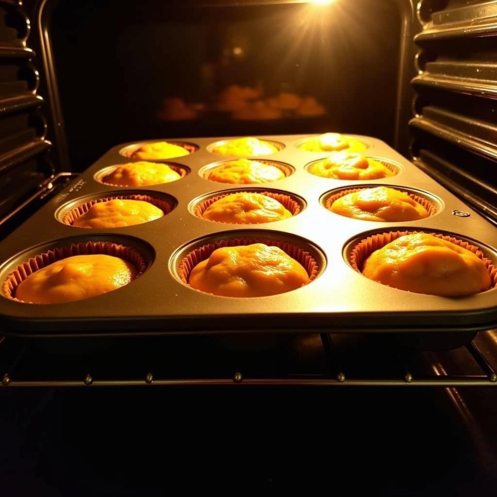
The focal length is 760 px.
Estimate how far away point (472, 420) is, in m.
0.33
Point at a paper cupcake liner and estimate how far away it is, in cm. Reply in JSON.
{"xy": [66, 253], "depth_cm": 39.0}
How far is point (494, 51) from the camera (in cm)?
39.8
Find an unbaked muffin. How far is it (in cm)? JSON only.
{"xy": [428, 267], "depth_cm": 33.7}
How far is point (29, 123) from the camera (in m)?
0.51
